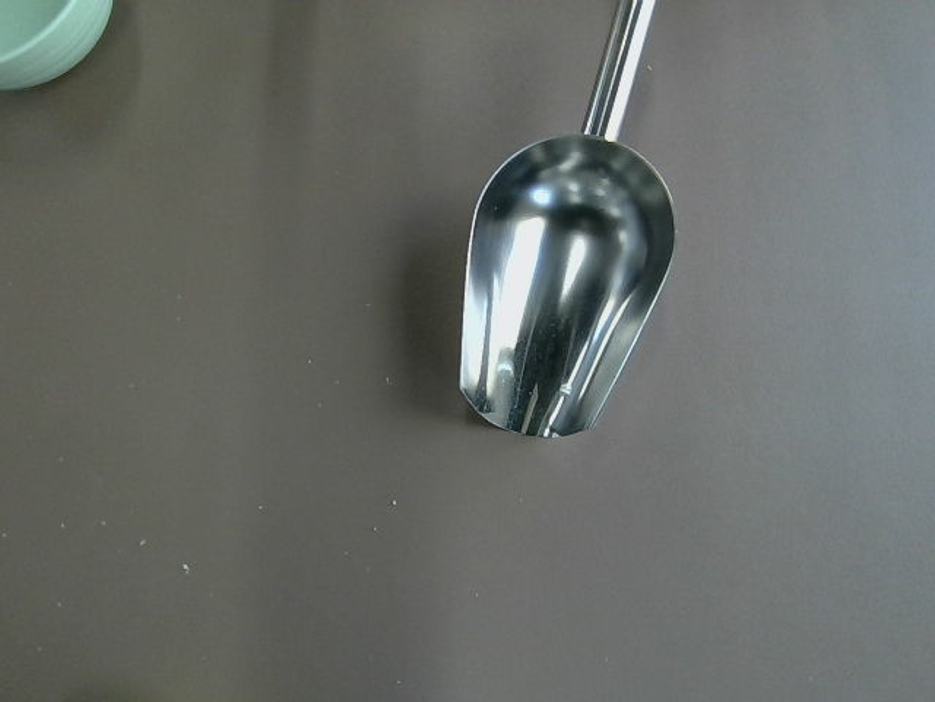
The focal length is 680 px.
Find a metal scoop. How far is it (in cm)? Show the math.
Position in the image: (566, 285)
Opposite edges: (477, 207), (673, 226)
Size in pixels = sqrt((673 - 477)^2 + (226 - 207)^2) = 197 px
Real size ≈ 9.4 cm
Distance from the camera = focal length * real size / size in pixels = 680 * 9.4 / 197 = 32.4 cm
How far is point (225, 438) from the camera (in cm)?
35.9
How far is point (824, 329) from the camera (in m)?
0.349
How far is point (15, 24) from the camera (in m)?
0.399
